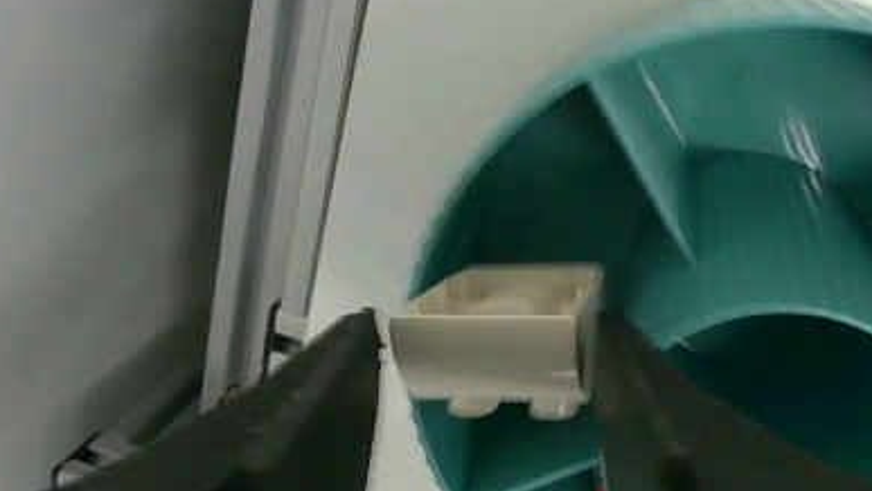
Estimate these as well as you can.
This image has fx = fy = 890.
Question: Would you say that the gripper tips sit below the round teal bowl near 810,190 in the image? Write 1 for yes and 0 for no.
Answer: 1

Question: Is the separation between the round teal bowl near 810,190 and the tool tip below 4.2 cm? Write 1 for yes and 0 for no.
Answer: 0

